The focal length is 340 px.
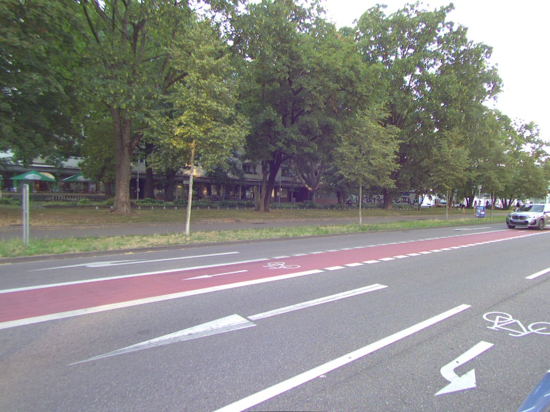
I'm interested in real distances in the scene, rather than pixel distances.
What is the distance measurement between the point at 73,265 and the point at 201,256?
2.92 metres

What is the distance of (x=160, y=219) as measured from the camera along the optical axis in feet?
55.7

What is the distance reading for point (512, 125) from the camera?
166 ft

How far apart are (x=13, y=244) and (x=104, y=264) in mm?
3736

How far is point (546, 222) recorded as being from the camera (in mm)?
20428

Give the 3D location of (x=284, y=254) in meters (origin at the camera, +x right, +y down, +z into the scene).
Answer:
(0.26, 1.30, 9.60)

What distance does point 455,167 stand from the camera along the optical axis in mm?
24637

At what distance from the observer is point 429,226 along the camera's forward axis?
67.2 feet

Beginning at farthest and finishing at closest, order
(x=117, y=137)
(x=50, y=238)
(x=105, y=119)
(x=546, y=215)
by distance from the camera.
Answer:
(x=105, y=119) → (x=546, y=215) → (x=117, y=137) → (x=50, y=238)

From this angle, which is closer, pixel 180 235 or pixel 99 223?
pixel 180 235

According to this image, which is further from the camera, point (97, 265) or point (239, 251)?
point (239, 251)

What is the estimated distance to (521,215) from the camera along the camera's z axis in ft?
67.7

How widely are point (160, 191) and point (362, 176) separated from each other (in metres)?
43.6

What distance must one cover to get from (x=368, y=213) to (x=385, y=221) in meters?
4.76

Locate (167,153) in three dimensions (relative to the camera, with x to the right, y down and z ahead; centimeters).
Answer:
(-396, -189, 1272)

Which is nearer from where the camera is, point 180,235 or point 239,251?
point 239,251

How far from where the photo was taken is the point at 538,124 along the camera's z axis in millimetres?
52979

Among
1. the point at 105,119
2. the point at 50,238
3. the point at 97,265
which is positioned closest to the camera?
the point at 97,265

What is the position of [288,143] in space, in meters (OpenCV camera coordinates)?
(0.71, -3.13, 17.78)

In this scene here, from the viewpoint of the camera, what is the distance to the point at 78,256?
909 centimetres

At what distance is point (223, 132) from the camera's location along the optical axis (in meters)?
11.7

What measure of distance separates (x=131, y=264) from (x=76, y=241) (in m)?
3.93

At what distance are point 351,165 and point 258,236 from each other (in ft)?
25.6
